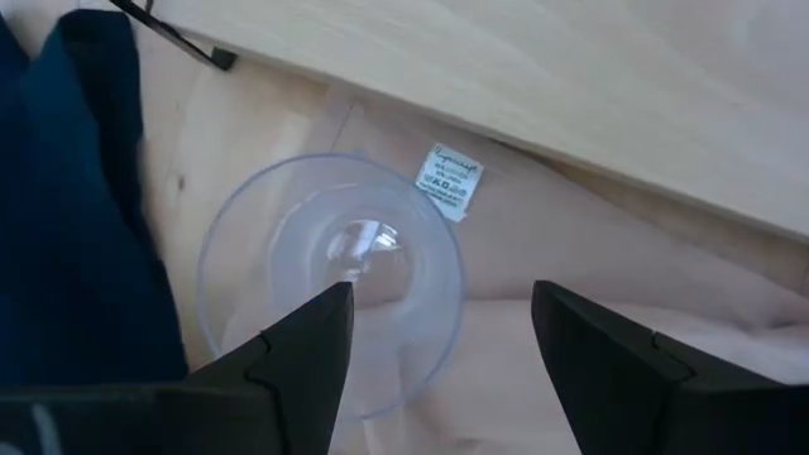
**You're trying to reach the dark blue cloth @ (89, 315). Move left or right? Tell me briefly.**
Looks like left.

**Along the approach axis only, how far from the fingertips to the white label @ (450, 172)? Use cm. Tell me briefly.**
8.7 cm ahead.

**fingertips to the dark blue cloth @ (89, 315), forward component along the approach axis only? Use cm. Tell me briefly.**
3.8 cm in the pointing direction.

**To get my fingers lined up with the white label @ (450, 172), which way and how far do I move sideways? Use cm. Tell me briefly.**
For the white label @ (450, 172): 0.9 cm to the right.

